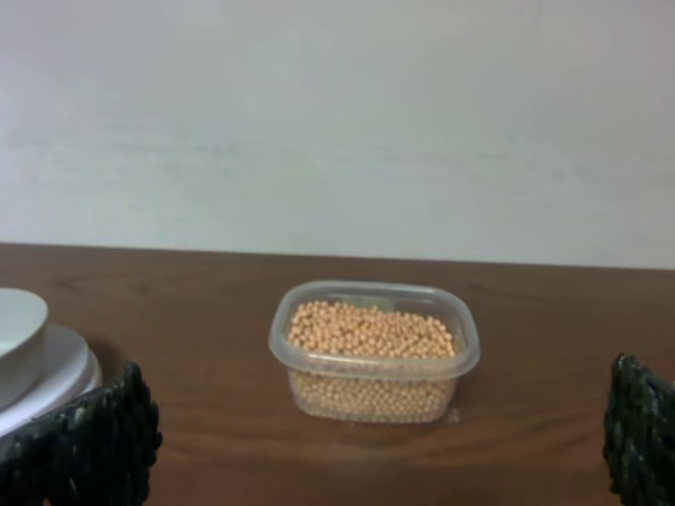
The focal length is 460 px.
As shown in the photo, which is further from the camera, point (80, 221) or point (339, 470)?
point (80, 221)

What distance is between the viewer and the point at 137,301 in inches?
21.05

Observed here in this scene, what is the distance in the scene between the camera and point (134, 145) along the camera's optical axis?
593mm

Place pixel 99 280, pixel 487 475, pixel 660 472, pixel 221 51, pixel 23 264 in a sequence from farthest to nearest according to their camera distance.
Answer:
1. pixel 23 264
2. pixel 99 280
3. pixel 221 51
4. pixel 487 475
5. pixel 660 472

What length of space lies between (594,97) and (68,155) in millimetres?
673

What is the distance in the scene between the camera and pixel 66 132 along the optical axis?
23.23 inches

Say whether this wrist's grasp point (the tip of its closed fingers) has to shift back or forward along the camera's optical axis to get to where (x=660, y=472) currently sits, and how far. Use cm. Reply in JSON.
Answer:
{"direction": "back", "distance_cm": 2.6}

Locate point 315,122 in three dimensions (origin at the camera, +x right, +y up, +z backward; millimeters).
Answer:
(-26, 163, -575)

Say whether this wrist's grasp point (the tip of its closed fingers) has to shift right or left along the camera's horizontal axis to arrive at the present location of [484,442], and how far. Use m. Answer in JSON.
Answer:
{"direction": "right", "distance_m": 0.105}

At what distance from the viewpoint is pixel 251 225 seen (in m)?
0.633

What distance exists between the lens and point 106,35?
54.3 centimetres

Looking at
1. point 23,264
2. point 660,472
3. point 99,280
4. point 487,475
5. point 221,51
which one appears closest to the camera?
point 660,472

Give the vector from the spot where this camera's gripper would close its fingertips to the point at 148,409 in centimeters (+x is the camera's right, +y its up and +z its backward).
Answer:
(-4.6, 0.2, -0.3)

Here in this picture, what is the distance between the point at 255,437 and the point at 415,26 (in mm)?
470

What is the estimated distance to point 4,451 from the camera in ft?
0.226

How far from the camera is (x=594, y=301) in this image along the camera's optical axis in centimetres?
54.6

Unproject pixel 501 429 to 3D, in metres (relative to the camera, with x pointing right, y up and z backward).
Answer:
(0.130, -0.139, -0.351)

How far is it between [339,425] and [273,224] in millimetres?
337

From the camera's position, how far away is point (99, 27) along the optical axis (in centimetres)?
54.0

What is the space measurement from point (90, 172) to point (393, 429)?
1.651 feet

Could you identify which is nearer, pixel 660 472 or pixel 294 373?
pixel 660 472

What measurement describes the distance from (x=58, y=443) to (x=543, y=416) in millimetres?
375

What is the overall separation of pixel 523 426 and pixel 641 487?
31.2cm

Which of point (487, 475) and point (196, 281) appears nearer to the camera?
point (487, 475)

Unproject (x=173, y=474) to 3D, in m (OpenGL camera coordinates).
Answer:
(-0.111, -0.152, -0.320)

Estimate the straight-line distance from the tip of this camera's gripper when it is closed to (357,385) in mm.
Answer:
246

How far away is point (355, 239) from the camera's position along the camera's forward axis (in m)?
0.638
